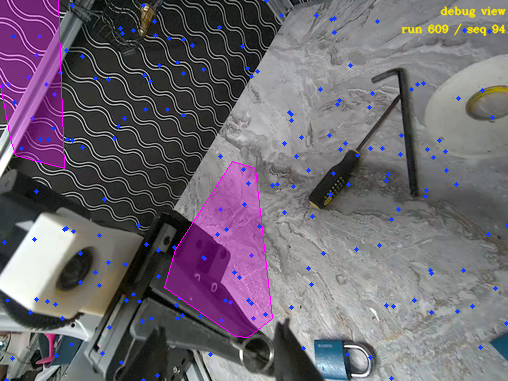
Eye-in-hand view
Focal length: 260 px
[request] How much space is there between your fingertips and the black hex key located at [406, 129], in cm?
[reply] Approximately 37.3 cm.
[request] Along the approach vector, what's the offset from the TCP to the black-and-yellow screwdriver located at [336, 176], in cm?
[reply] Approximately 27.6 cm.
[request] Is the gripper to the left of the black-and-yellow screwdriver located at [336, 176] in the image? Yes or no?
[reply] Yes.
